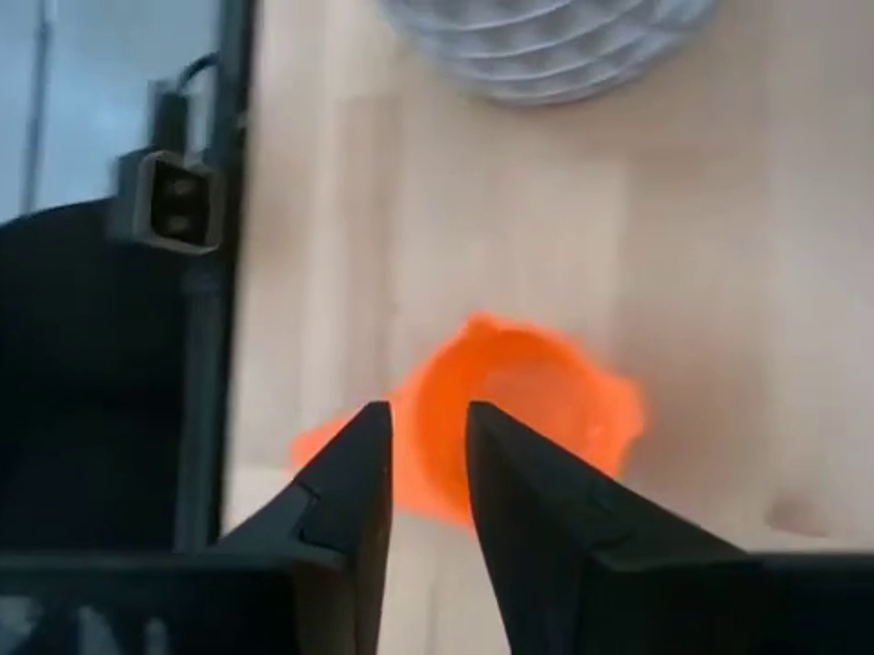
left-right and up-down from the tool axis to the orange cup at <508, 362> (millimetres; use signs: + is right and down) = [38, 36]
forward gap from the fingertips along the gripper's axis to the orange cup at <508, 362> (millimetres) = 108
